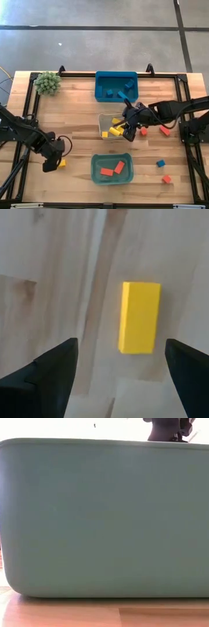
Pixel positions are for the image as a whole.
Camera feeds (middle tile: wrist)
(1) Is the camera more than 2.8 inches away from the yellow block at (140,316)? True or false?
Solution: True
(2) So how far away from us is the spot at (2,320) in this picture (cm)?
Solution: 15.3
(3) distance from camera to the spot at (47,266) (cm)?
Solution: 14.9
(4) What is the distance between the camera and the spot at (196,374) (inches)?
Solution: 3.0
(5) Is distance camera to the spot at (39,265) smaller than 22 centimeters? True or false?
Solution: True
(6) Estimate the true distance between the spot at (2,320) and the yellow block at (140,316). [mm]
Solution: 112
